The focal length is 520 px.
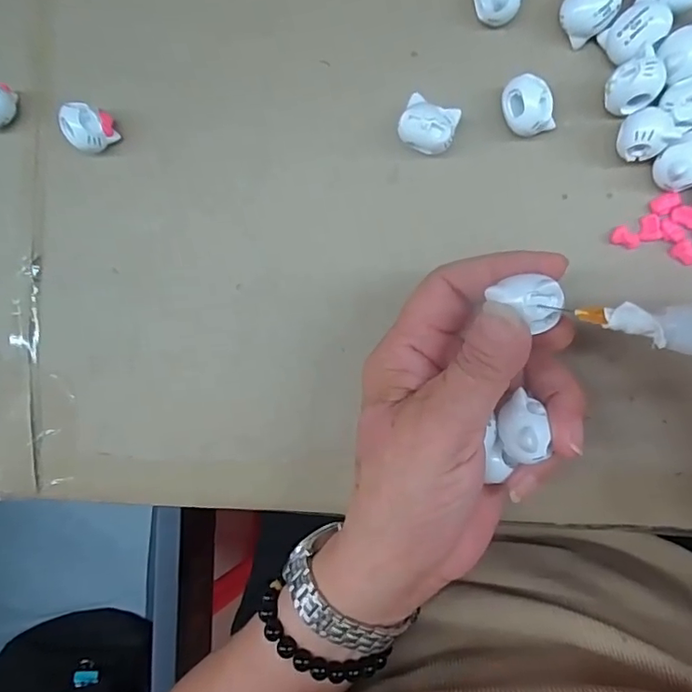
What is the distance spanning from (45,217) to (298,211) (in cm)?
14.0

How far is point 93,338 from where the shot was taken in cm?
27.3

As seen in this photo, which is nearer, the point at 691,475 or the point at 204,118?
the point at 691,475

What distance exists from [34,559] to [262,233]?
1.573 feet

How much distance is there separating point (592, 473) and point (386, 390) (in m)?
0.119

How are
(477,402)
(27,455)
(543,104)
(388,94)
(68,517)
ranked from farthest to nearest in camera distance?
(68,517), (27,455), (388,94), (543,104), (477,402)

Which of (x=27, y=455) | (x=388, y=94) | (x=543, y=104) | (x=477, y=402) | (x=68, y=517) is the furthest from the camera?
(x=68, y=517)

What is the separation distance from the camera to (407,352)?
19.9cm

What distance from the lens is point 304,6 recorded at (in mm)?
265

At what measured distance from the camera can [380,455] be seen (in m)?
0.187

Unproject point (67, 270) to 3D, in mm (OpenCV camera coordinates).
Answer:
(-149, -40, 279)

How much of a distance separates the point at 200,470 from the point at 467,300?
159mm

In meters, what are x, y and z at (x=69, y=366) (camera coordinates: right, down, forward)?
(-0.146, 0.011, 0.275)

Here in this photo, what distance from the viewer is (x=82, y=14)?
0.940ft

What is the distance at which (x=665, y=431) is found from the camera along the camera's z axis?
237 millimetres

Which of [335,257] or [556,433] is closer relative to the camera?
[556,433]

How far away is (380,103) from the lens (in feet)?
0.849

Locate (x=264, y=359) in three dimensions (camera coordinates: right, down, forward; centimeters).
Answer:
(-4.1, 0.7, 26.4)

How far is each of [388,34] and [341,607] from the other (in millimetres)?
264

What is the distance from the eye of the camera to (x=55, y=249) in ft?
0.923

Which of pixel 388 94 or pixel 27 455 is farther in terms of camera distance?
pixel 27 455

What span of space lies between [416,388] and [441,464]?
30 mm

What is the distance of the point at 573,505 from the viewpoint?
0.810 feet
